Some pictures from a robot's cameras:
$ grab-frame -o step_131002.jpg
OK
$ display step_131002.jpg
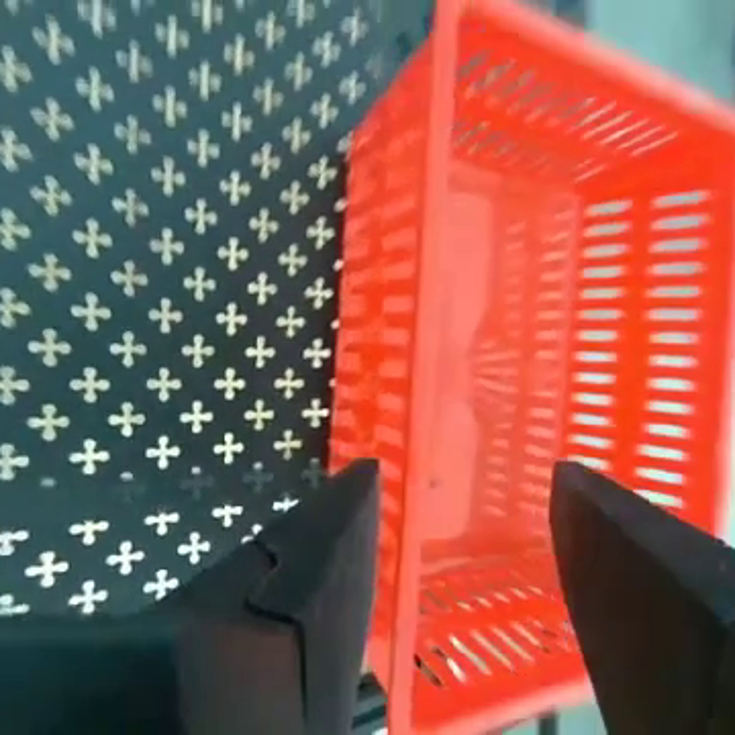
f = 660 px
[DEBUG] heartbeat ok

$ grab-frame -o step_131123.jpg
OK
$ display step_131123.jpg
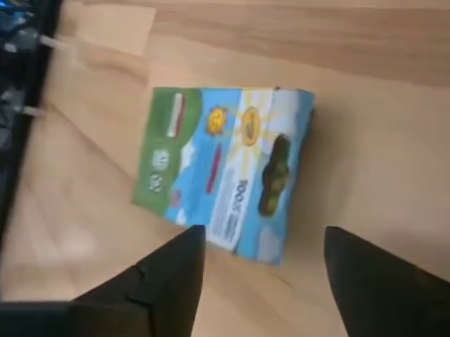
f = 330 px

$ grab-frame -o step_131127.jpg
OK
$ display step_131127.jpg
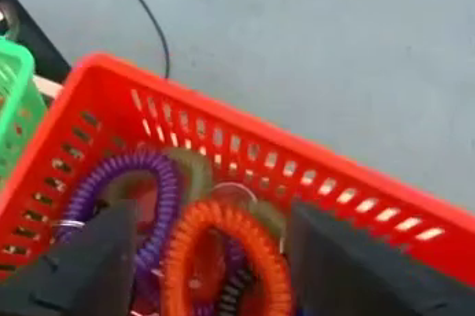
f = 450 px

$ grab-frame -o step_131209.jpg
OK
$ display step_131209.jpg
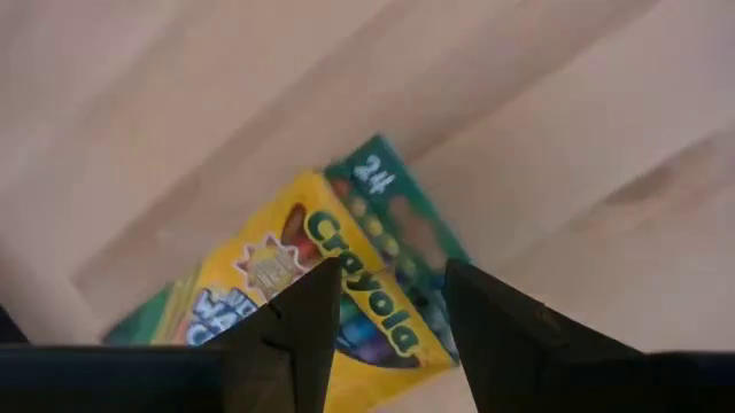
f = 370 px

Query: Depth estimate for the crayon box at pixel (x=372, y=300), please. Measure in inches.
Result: 4.4
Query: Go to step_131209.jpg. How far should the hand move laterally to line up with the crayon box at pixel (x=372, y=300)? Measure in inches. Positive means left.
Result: 0.3
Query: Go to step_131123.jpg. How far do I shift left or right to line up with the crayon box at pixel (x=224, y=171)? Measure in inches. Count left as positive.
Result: 0.7
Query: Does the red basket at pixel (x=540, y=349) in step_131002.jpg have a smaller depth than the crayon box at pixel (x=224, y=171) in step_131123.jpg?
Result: no
